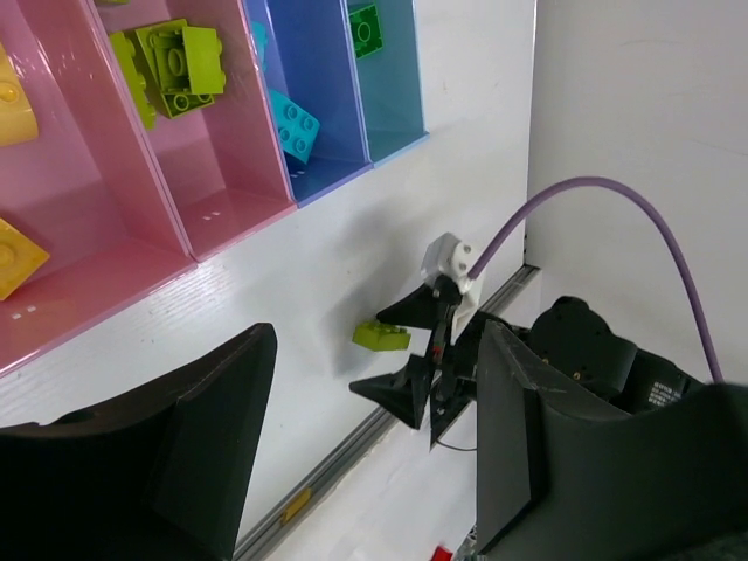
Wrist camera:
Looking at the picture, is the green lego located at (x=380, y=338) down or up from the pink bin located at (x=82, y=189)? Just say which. down
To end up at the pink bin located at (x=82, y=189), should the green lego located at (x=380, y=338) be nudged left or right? left
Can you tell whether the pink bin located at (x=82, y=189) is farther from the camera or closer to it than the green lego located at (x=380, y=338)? closer
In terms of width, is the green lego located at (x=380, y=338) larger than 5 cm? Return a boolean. False
